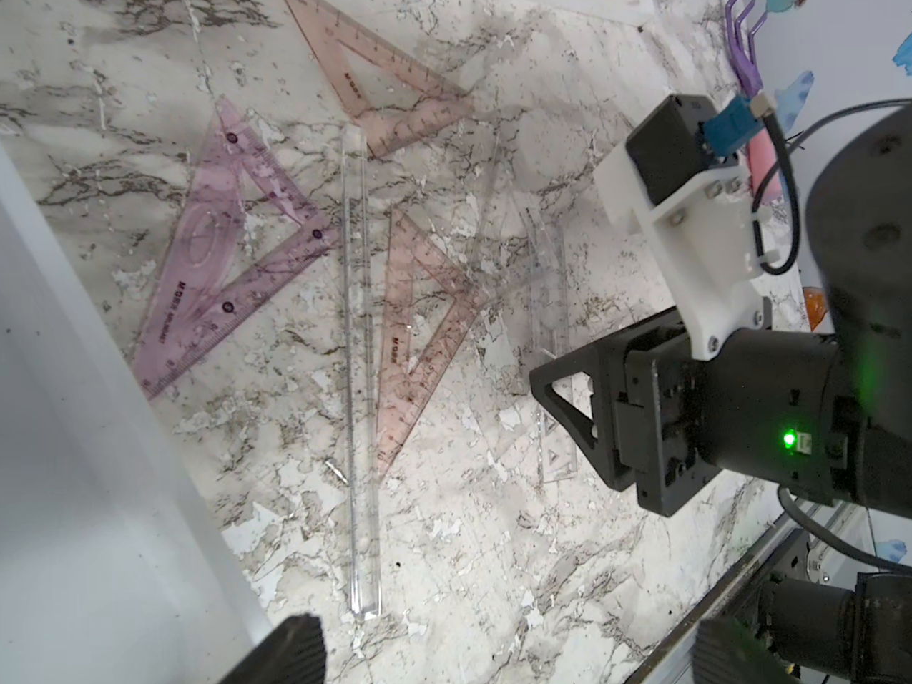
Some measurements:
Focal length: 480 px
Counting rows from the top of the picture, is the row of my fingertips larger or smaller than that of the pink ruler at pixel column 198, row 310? The row number is larger for the fingertips.
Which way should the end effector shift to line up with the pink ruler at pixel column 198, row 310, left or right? Should be left.
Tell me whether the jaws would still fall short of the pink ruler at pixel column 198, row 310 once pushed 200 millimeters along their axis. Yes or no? no
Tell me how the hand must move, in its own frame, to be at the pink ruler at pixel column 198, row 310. Shift 122 millimeters to the left, 21 millimeters up and 117 millimeters forward.
